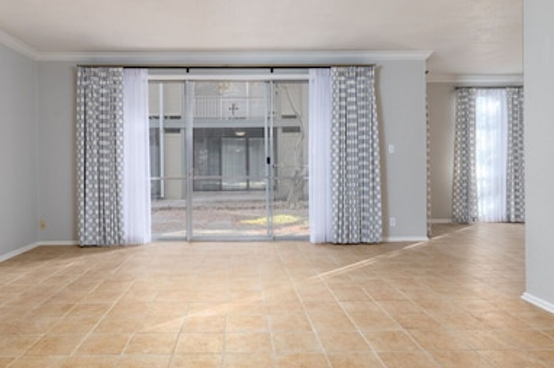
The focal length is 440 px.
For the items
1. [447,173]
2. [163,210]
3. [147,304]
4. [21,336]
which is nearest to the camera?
[21,336]

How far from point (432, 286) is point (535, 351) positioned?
1346mm

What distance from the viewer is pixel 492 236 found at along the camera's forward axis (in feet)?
21.3

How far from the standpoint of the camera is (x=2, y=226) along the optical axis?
4.73 metres

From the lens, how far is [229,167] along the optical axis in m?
6.35

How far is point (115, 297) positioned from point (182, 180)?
261 centimetres

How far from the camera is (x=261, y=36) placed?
494 centimetres

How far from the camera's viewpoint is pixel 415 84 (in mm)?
6025

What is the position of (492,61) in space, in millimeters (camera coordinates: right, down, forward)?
(3150, -1825, 6705)

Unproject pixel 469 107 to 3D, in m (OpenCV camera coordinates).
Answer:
(3.20, -1.30, 7.66)

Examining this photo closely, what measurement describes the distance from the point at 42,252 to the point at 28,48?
2.53 meters

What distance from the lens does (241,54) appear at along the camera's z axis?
18.4 feet

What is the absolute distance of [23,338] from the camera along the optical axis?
2.68 m

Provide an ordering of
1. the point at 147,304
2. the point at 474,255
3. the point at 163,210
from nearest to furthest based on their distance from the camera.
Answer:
1. the point at 147,304
2. the point at 474,255
3. the point at 163,210

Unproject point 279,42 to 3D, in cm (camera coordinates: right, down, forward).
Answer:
(1, -171, 523)

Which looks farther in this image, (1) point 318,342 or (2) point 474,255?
(2) point 474,255

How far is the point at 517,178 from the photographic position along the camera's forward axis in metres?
7.80

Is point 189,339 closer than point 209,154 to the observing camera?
Yes

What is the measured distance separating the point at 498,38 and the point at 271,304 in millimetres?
4263

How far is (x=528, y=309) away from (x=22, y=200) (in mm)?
5296

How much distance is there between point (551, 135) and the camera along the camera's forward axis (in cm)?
323

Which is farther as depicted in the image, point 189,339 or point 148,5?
point 148,5

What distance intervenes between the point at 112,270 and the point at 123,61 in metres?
2.79
